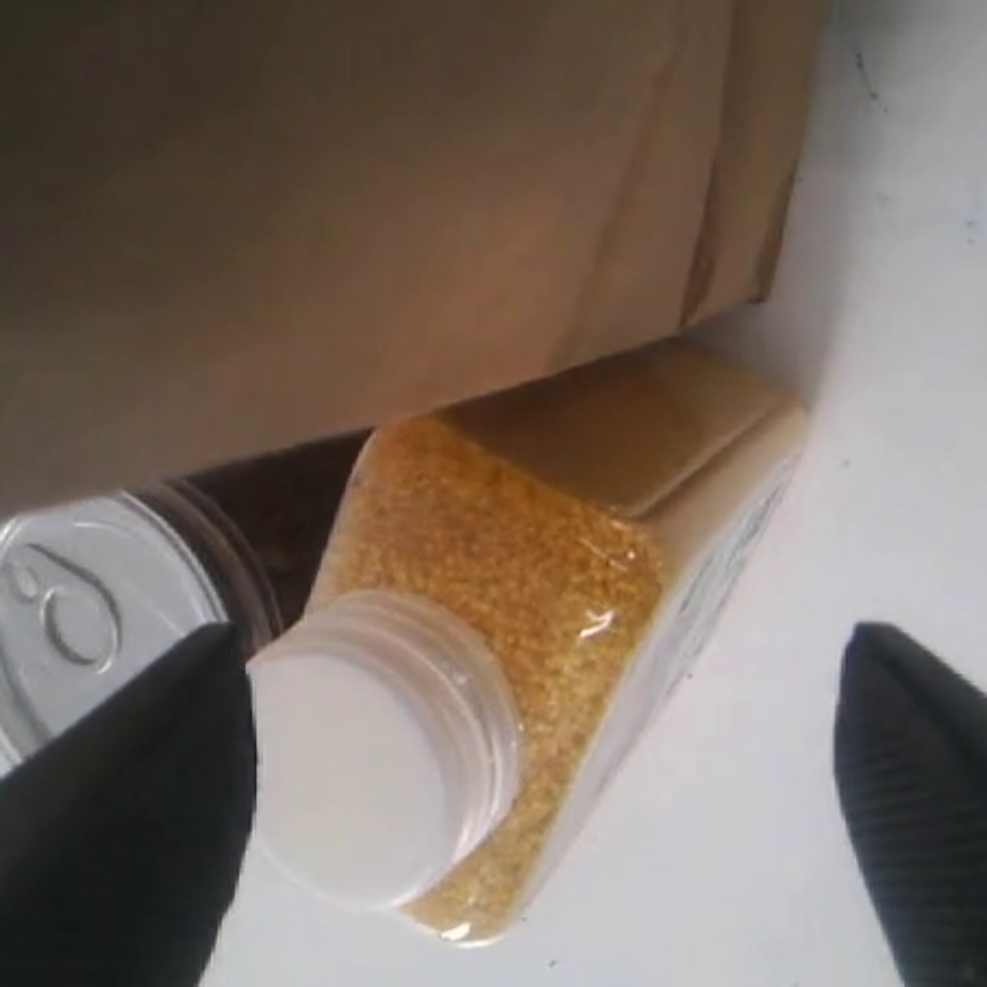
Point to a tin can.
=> (68, 605)
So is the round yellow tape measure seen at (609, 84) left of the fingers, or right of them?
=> Not found
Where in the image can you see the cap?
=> (361, 761)
